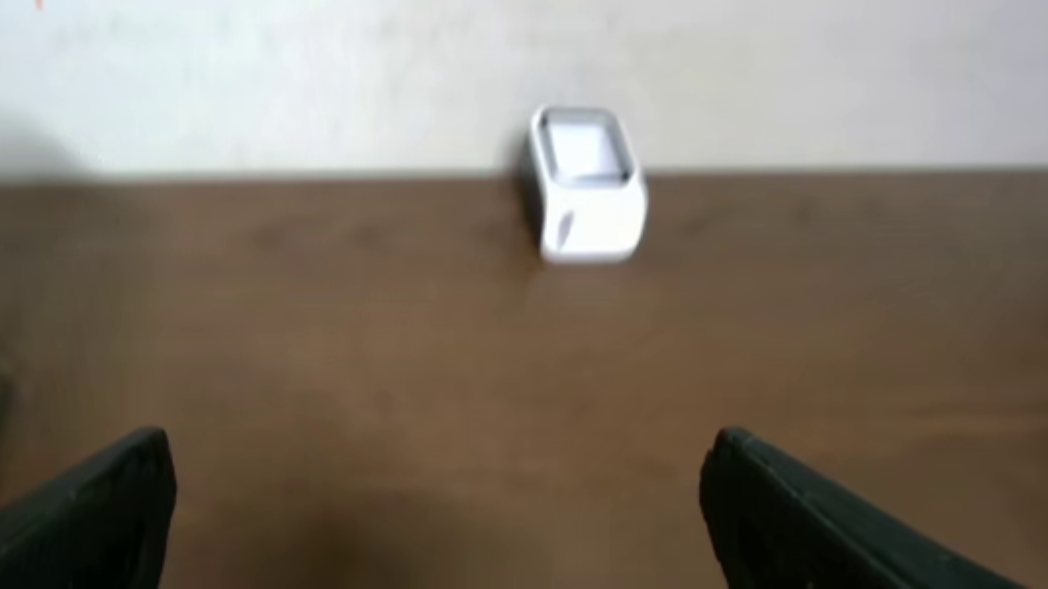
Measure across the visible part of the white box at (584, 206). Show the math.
Actual size: about 14.0 cm
Endpoints: (584, 108), (584, 261)
Size in the image = 261 - 108 = 153 px
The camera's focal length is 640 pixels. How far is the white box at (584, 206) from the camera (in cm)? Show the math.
Distance from the camera = focal length * actual size / size in the image = 640 * 14.0 / 153 = 58.6 cm
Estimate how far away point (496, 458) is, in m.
0.39
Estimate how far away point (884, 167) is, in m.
0.73
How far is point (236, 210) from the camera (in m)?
0.56
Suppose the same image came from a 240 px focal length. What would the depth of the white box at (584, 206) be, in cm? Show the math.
Distance from the camera = focal length * actual size / size in the image = 240 * 14.0 / 153 = 22.0 cm
